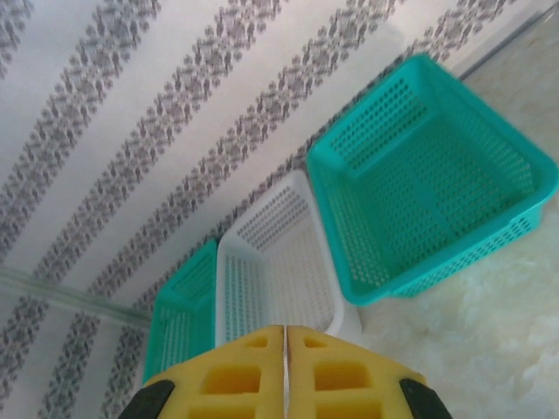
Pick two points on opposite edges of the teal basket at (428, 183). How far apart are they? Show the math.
True span ≈ 26.2 cm
Opposite edges: (333, 260), (501, 118)
Span in the image = √((501 - 333)² + (260 - 118)²) = 220 px
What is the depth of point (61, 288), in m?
0.912
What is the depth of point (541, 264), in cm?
38.1
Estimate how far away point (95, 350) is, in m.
0.905
